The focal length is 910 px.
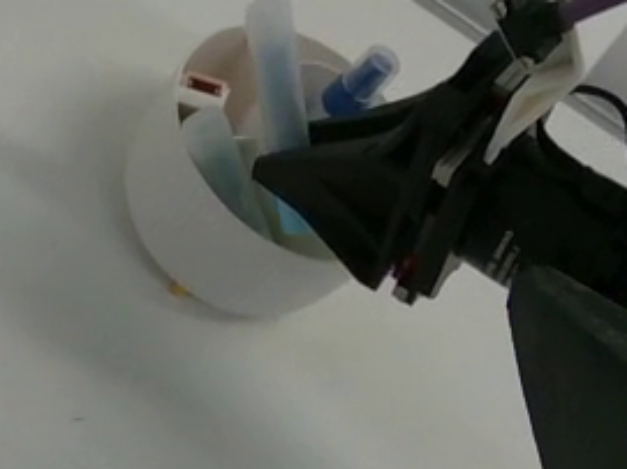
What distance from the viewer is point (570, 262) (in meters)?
0.331

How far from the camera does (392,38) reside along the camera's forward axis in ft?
2.348

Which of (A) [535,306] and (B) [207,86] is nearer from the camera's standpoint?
(A) [535,306]

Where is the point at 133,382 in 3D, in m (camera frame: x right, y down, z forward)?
(-0.092, 0.075, 0.464)

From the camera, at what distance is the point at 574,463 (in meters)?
0.123

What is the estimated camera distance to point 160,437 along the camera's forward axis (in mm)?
458

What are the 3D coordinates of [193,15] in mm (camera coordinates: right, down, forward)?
(-83, -151, 614)

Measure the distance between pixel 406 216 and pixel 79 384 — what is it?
0.200m

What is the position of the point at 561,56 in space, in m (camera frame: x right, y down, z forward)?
(0.079, -0.057, 0.288)

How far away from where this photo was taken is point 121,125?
0.538 metres

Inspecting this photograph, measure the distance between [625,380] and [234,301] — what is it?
0.387 meters

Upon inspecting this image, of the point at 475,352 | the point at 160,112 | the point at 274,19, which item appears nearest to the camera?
the point at 274,19

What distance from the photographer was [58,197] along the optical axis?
1.614 feet

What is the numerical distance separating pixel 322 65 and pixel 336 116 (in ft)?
0.238

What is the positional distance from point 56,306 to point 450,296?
0.266 meters

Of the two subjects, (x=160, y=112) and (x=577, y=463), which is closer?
(x=577, y=463)

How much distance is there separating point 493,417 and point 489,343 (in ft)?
0.171

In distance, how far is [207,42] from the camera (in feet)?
1.555

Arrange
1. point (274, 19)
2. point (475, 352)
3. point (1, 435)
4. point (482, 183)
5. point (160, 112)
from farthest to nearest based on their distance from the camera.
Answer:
point (475, 352), point (160, 112), point (1, 435), point (274, 19), point (482, 183)

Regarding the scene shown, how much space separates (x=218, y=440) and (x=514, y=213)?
0.716 feet

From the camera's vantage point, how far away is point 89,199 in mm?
502

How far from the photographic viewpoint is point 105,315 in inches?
18.65

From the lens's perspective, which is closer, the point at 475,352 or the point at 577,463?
the point at 577,463
